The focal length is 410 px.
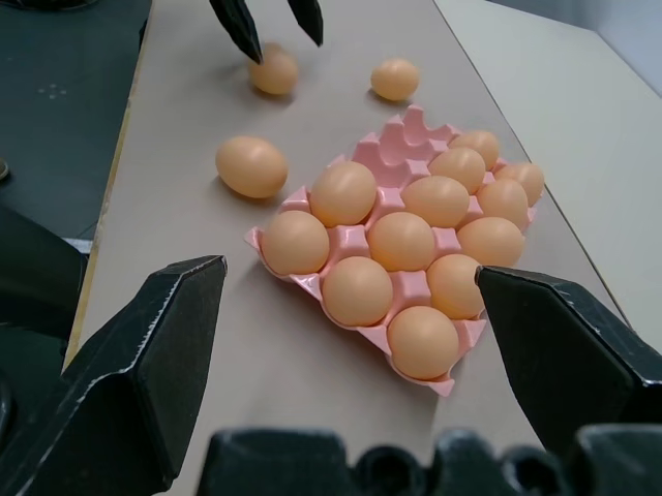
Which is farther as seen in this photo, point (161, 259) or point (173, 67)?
point (173, 67)

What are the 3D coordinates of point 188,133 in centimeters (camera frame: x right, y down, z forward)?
(-10.1, -8.2, 30.1)

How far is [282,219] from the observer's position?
0.229 m

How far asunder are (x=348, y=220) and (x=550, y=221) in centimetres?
22.6

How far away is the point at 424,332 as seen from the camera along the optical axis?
0.681 feet

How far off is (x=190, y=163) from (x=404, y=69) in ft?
0.750

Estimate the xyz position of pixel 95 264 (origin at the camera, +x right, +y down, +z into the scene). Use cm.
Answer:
(-12.5, 1.0, 22.1)

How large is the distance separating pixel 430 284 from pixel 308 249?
7.5 centimetres

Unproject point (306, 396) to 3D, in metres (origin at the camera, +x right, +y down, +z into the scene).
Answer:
(-0.010, 0.077, 0.209)

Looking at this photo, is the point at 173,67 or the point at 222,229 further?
the point at 173,67

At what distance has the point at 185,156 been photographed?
0.941 ft

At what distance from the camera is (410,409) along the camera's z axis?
221mm

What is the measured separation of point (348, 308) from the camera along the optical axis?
21.1 cm

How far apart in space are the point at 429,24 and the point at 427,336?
21.01 inches

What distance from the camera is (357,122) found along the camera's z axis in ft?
1.226

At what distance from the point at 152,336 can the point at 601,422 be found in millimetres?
69

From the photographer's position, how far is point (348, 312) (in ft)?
0.693

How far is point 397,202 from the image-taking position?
0.888 ft

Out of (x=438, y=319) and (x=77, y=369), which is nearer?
(x=77, y=369)

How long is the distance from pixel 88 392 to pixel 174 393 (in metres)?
0.016

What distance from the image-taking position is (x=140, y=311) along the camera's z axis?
0.214 feet

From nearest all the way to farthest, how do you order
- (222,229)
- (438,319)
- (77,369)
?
(77,369), (438,319), (222,229)

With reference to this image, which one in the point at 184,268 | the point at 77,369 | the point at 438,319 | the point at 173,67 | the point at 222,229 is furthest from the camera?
the point at 173,67
